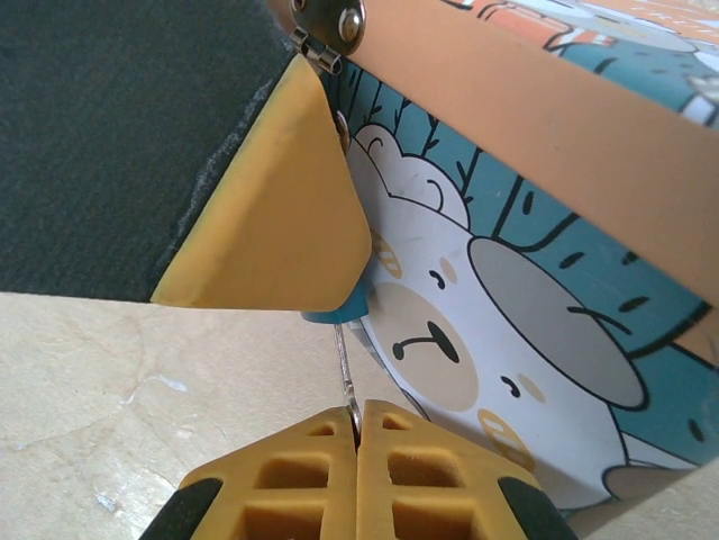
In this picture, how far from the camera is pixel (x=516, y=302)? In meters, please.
0.067 m.

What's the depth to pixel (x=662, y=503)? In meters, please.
0.134 m.

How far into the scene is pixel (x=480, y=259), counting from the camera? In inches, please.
2.7 in.

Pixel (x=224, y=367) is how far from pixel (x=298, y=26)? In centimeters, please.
13.7 cm.

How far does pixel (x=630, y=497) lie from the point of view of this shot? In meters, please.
0.067 m.

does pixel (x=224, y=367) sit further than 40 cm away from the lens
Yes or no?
No.

